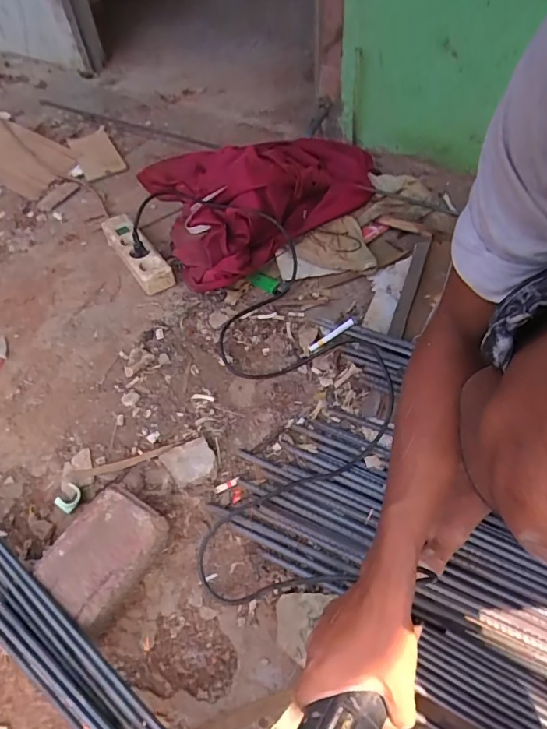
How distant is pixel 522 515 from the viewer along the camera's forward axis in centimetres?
20.3

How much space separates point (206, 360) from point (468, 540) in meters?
0.441

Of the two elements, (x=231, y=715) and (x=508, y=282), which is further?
(x=231, y=715)

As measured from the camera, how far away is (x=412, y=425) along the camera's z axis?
0.406m

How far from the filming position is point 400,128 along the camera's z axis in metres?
0.923

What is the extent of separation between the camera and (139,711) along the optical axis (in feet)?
1.436

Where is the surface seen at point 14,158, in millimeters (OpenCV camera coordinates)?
(-579, -461, 1042)

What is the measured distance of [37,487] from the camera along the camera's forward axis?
0.642 meters

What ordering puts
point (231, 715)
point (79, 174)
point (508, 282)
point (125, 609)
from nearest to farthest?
point (508, 282), point (231, 715), point (125, 609), point (79, 174)

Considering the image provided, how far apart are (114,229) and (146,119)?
0.407 m

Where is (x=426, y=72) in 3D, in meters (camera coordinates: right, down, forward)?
(0.276, -0.527, 0.840)

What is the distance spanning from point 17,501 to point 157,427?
20.5cm

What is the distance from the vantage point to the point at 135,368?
729mm

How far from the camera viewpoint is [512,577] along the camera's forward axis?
0.523m

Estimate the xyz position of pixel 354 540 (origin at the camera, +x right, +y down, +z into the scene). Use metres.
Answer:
(0.098, 0.212, 0.562)

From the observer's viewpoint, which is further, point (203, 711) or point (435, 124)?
point (435, 124)

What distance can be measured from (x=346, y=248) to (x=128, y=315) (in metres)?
0.393

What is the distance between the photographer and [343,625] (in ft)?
1.281

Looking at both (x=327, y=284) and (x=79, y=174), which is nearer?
(x=327, y=284)

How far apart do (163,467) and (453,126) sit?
780mm

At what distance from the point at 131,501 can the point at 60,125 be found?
3.411 ft

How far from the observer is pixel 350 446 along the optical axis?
2.082 feet

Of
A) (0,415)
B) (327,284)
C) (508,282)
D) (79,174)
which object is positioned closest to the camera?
(508,282)
